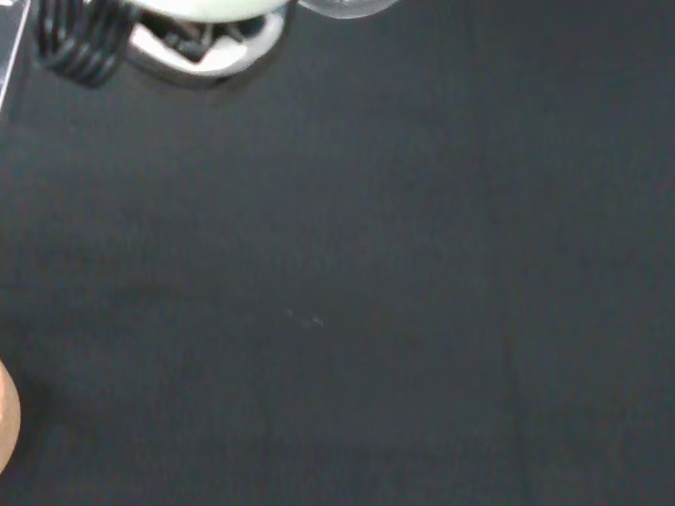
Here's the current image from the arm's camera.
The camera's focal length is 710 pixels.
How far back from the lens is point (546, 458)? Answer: 331 mm
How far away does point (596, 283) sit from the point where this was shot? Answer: 384 mm
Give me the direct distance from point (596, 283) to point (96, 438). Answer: 262 mm
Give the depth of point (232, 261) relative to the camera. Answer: 353 mm
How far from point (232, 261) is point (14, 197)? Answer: 108 mm
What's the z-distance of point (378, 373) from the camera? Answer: 337 mm
